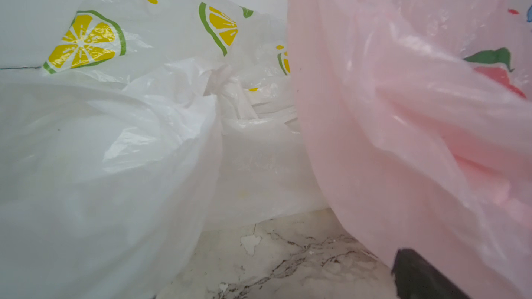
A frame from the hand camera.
Quick one: lateral offset from the jaws to the lemon bag @ <145, 24> in millimeters? No need to be exact.
123 millimeters left, approximately.
Question for the scene: gripper goes 300 millimeters ahead in its facing direction — is the lemon bag @ <145, 24> still beyond it? Answer yes or no.
no
My hand camera: how far up or down to the lemon bag @ <145, 24> from my aim in millimeters? No need to be exact.
That's 61 millimeters up, gripper frame.
